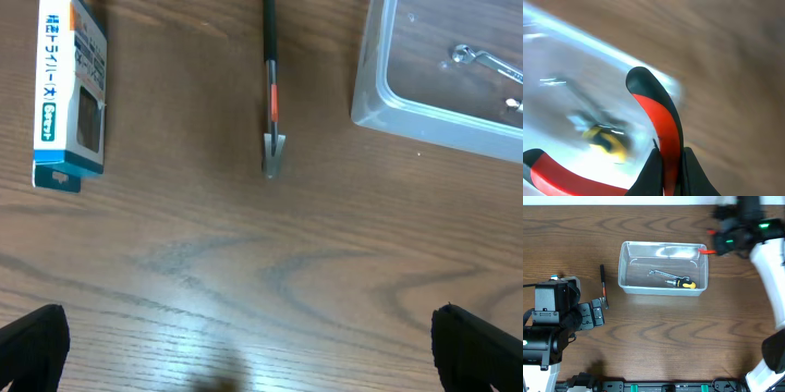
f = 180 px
| nearest to cam (pixel x=756, y=171|the container near x=545, y=82) | Pixel x=756, y=171 |
| pixel x=574, y=15 depth estimate | 13.5 inches |
| pixel x=687, y=46 distance to camera | 12.5 inches |
| measured distance pixel x=700, y=141 to the container near x=545, y=82 | 11.7 inches |
| viewer distance to pixel x=698, y=30 | 12.6 inches |
| camera depth of pixel x=567, y=17 | 13.5 inches |
